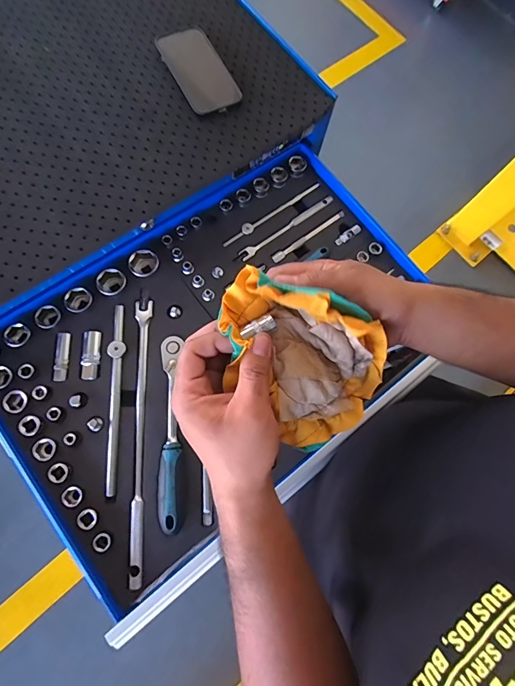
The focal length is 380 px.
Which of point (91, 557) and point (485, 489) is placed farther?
point (91, 557)

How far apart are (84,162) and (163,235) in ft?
0.44

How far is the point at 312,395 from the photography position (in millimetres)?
314

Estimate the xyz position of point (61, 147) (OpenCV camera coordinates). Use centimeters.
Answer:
(-26.2, -26.2, 51.0)

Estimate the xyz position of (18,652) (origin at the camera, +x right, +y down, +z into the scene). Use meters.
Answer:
(-0.751, 0.973, 1.230)

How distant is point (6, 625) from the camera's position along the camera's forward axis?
1.21 meters

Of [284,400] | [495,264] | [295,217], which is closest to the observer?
[284,400]

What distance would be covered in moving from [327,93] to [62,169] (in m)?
0.40

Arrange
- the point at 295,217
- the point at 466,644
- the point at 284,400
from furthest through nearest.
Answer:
the point at 295,217, the point at 284,400, the point at 466,644

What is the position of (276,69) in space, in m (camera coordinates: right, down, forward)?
(0.029, -0.414, 0.569)

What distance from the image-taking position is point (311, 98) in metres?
0.56

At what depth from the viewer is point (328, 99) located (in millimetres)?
554

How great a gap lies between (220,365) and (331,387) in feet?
0.32

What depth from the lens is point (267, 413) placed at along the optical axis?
0.912 feet

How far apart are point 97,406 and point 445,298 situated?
428 mm

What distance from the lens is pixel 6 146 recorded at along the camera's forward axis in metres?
0.51

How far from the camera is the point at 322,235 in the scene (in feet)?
1.95

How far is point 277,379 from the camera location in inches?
12.10

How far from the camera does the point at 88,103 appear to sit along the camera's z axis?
53.0cm

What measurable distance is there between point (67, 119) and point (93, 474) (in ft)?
1.56

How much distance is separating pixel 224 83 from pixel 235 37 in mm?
114

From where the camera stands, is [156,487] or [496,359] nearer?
[496,359]

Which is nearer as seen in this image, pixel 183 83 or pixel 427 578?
pixel 427 578
